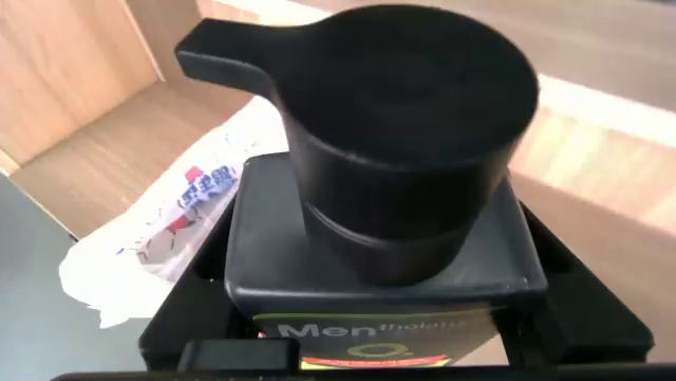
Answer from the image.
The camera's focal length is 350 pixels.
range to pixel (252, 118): 50.6 cm
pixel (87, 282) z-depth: 39.4 cm
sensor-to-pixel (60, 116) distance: 61.4 cm
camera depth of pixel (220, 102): 66.3 cm
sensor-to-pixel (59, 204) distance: 54.6 cm
